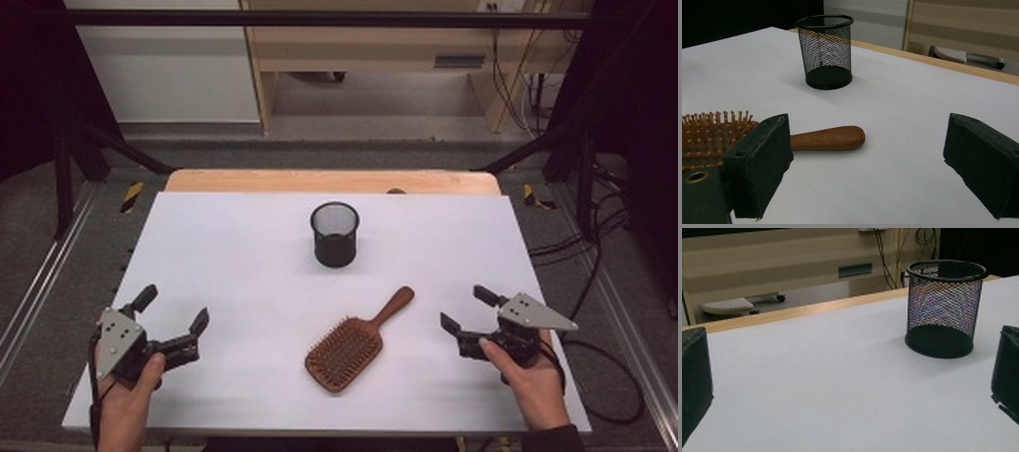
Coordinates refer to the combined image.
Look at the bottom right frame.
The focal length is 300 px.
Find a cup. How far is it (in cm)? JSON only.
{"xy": [945, 308], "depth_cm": 32.8}
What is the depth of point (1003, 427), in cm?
24.8
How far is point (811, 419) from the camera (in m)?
0.267
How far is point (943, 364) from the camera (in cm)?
34.1
